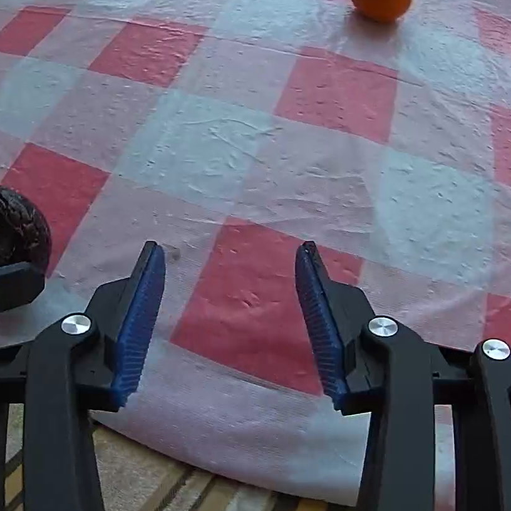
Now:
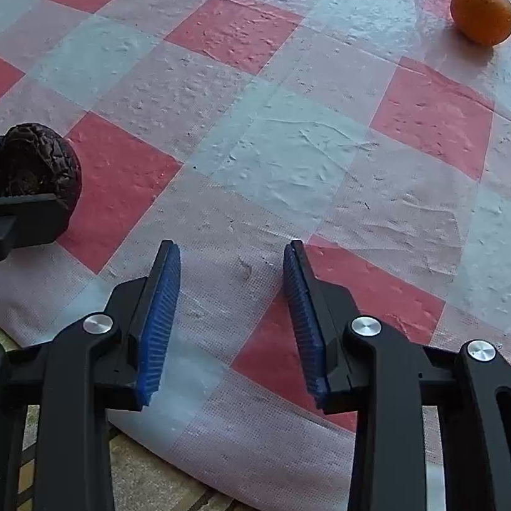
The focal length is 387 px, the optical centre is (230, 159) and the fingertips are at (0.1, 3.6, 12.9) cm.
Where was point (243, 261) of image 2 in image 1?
[170, 247]
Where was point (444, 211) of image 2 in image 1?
[352, 177]
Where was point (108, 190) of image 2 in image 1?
[50, 206]
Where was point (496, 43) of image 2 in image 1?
[397, 17]
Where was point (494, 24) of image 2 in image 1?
out of view
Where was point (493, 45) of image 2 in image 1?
[394, 19]
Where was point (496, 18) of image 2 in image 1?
out of view
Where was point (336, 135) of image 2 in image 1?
[242, 127]
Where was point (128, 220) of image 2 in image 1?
[68, 228]
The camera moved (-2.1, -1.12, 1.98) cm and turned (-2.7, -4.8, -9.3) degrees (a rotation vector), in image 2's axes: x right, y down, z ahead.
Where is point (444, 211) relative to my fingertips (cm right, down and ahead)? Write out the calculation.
In image 1: (352, 177)
Lens distortion: too large to triangulate
Depth ≈ 13.6 cm
Right of the camera ≈ 8.5 cm
Down from the camera ≈ 2.1 cm
From the fingertips = (right, down, depth) − fingertips = (8.5, 2.1, 13.6) − (0.1, 3.6, 12.9) = (8.4, -1.5, 0.7) cm
Between the fingers? no
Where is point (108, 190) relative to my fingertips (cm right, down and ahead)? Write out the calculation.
In image 1: (50, 206)
Lens distortion: large, but it has little effect on this depth
With the camera's turn undone = (50, 206) rotated by (2.7, 4.8, 9.3) degrees = (85, 160)
Disparity in y = 160 − 190 = -30 px
Pixels from centre = 160 − 159 = 1 px
Depth = (focal length × move down − pixels from centre × move ahead) / disparity = (387 × (-1.12) − 1 × 1.98) / (-30) = (-433.44 − 1.98) / (-30) = -435.42 / (-30) = 14.5 cm
Right of the camera = (x − centre x) × depth / focal length = (108 − 230) × 14.5 / 387 = -4.6 cm
Down from the camera = (y − centre y) × depth / focal length = (190 − 159) × 14.5 / 387 = 1.2 cm
From the fingertips = (right, down, depth) − fingertips = (-4.6, 1.2, 14.5) − (0.1, 3.6, 12.9) = (-4.7, -2.4, 1.6) cm
Between the fingers? no
